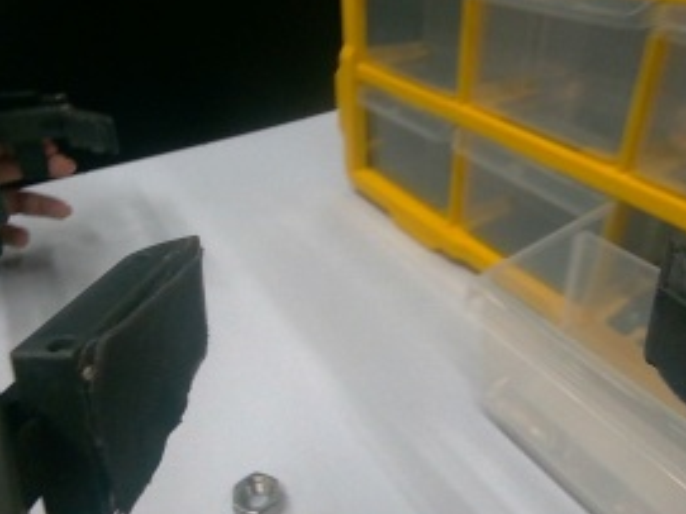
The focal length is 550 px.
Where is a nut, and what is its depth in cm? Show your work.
Location: (259, 489)
Endpoints: (234, 501), (284, 501)
Apparent span = 284 − 234 = 50 px
Real span ≈ 2.4 cm
Distance from the camera = focal length × real span ÷ apparent span = 550 × 2.4 ÷ 50 = 26.4 cm
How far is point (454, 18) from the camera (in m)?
0.35
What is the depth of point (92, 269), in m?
0.42
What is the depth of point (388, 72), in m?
0.42
